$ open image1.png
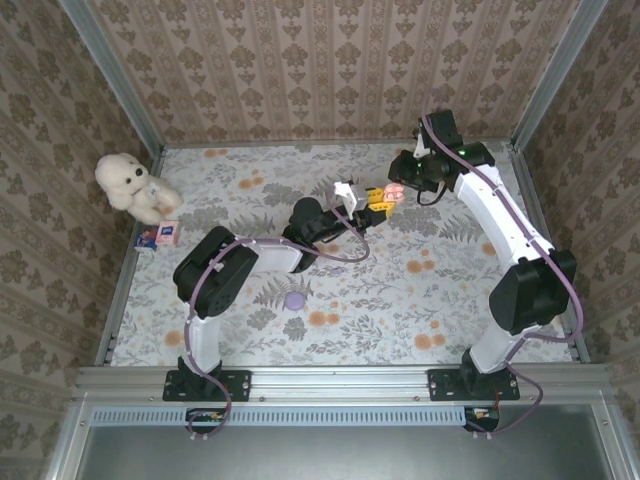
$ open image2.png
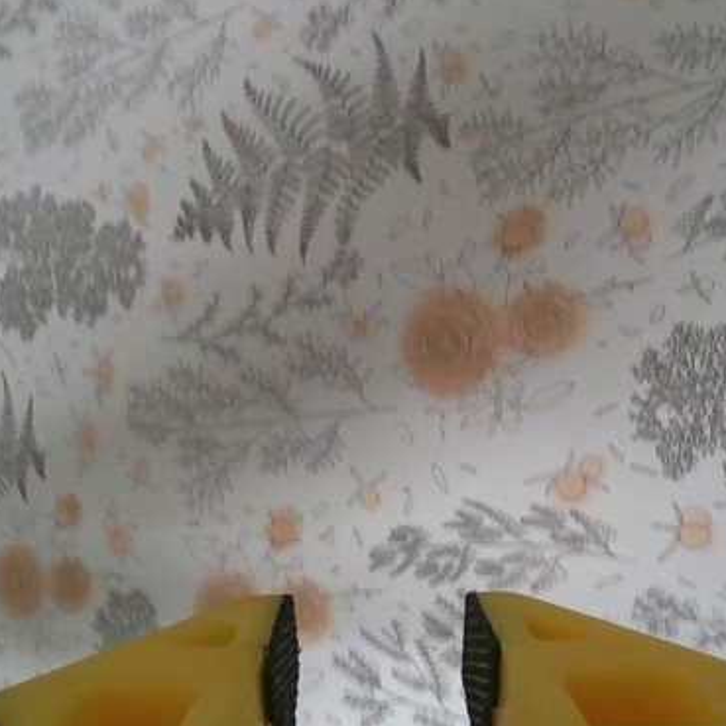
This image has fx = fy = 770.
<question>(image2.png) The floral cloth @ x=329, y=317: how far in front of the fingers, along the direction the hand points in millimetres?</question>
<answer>259 mm.</answer>
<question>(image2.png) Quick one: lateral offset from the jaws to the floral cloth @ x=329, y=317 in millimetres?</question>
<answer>19 mm left.</answer>
